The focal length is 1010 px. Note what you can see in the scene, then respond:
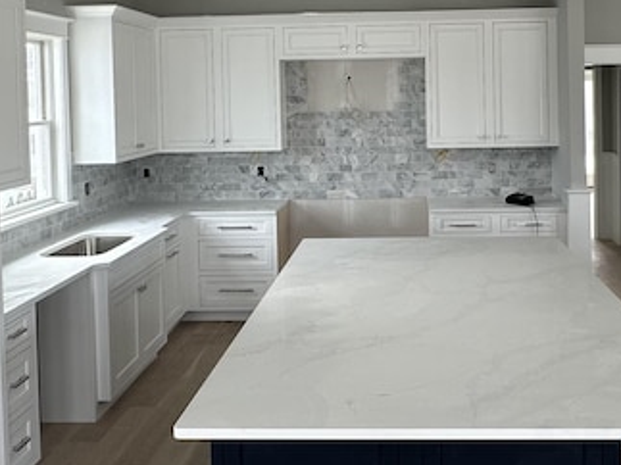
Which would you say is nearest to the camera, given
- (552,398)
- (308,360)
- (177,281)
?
(552,398)

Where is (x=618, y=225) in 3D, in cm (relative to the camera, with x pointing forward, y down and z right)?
(1046, -7, 321)

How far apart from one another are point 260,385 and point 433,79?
4.91 meters

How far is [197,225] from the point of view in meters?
7.18

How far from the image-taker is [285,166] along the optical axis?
25.7 ft

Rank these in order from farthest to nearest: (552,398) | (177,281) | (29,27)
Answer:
1. (177,281)
2. (29,27)
3. (552,398)

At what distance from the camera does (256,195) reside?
7895 mm

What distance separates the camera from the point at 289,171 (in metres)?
7.85

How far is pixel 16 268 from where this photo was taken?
503 cm

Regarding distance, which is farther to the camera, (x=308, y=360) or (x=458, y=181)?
(x=458, y=181)

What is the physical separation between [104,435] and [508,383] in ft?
9.55

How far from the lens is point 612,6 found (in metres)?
7.91

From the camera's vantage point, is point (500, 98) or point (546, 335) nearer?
point (546, 335)

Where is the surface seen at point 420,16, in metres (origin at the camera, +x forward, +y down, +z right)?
(7.16, -1.55, 0.79)

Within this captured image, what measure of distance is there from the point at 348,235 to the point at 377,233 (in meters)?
0.23

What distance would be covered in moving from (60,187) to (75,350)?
5.00 feet

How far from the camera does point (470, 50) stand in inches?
281

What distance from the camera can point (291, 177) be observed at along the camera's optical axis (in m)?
7.85

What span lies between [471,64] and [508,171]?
0.96 m

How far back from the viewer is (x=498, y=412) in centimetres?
235

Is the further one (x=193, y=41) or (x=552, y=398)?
(x=193, y=41)

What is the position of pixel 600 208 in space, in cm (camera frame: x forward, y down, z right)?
(1117, -27, 324)

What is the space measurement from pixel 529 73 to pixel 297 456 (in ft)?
16.4
